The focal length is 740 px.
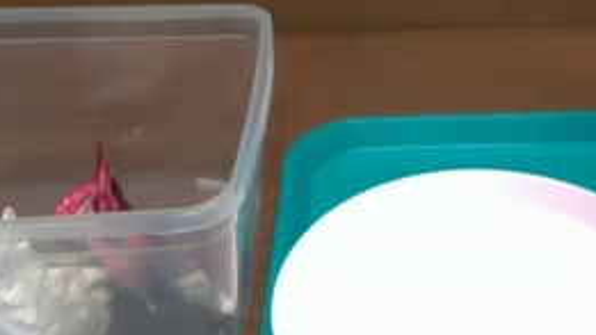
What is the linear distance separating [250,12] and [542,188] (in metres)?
0.172

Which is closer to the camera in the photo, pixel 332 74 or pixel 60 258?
pixel 60 258

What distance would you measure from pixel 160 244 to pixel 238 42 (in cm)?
16.2

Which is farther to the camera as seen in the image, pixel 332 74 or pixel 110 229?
pixel 332 74

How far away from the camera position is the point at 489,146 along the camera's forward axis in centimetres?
43.5

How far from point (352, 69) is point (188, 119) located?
0.556 feet

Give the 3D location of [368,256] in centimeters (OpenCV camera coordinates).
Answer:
(3.4, 4.1, 34.6)

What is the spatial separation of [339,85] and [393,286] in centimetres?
21.9

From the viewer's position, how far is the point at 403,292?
0.334 metres

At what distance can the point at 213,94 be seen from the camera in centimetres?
40.4

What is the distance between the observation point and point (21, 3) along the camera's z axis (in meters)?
0.608

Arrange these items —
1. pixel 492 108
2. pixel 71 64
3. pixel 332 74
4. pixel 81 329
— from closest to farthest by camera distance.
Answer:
1. pixel 81 329
2. pixel 71 64
3. pixel 492 108
4. pixel 332 74

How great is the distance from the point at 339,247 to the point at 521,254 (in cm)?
8.9

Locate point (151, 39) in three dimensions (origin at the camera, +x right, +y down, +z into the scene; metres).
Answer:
(-0.072, -0.065, 0.391)

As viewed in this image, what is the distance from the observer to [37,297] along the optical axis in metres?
0.266

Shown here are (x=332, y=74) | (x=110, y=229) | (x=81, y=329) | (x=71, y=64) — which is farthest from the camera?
(x=332, y=74)

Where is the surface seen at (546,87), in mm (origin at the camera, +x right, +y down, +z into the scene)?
(176, -57, 505)

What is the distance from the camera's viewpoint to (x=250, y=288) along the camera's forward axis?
34.3 centimetres

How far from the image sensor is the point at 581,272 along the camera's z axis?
1.097ft

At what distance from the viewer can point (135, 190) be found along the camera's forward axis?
42.7 cm

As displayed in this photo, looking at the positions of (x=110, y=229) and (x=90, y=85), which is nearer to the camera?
(x=110, y=229)

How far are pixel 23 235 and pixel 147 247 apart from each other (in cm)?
3.7

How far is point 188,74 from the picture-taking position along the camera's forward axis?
0.398 m
